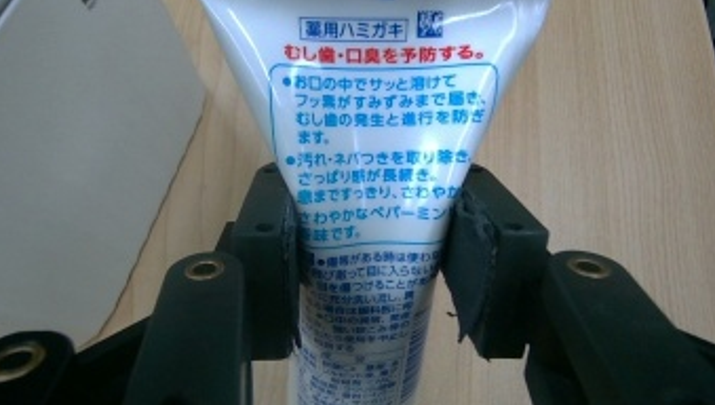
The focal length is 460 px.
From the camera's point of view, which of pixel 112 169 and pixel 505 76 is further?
pixel 112 169

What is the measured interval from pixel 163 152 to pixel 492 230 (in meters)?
0.16

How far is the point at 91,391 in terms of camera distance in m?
0.06

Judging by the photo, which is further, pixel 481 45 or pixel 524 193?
pixel 524 193

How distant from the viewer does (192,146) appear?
8.61 inches

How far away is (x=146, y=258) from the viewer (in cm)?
19.8

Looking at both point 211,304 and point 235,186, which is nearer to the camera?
point 211,304

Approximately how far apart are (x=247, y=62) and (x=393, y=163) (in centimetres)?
3.3

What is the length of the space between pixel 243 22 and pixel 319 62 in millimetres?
15

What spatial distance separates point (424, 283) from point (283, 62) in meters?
0.05

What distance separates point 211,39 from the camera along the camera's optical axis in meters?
0.24

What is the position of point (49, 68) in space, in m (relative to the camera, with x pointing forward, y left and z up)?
(0.128, 0.090, 0.039)

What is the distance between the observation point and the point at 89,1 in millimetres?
137

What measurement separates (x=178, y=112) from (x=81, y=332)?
100mm

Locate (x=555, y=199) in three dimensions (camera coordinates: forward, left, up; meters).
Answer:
(0.201, -0.085, 0.001)

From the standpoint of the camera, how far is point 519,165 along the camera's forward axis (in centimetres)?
20.7

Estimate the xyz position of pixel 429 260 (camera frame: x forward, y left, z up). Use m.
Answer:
(0.096, -0.015, -0.012)

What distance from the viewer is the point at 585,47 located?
231mm

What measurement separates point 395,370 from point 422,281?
0.02 meters

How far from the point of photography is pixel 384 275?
0.09 m

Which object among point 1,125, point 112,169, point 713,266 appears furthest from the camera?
point 713,266

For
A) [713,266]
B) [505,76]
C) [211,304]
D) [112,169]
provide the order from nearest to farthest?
1. [211,304]
2. [505,76]
3. [112,169]
4. [713,266]

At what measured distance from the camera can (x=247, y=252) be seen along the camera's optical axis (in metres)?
0.08
